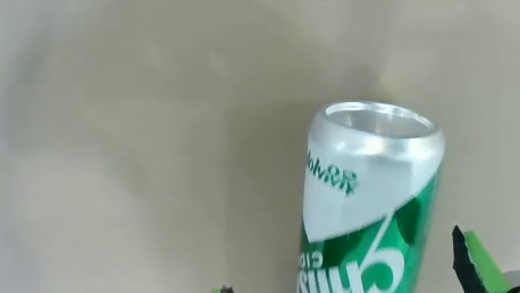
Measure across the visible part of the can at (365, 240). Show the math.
Real span ~ 4.9 cm
Opposite edges: (301, 234), (423, 246)
Span in the image = sqrt((423 - 301)**2 + (246 - 234)**2) = 123 px
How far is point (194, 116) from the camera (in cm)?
17.7
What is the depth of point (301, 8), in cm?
16.6
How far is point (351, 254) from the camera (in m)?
0.147
